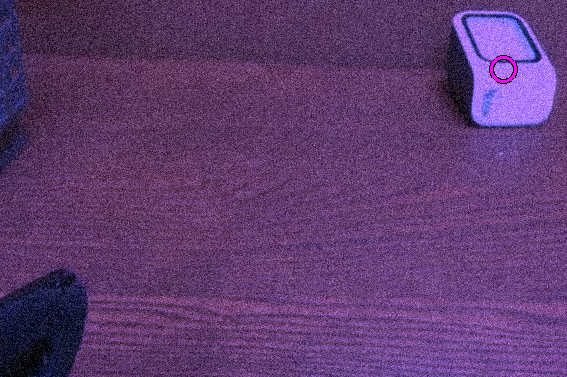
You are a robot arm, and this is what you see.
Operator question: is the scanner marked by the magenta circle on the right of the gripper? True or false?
True
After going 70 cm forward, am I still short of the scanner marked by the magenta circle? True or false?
False
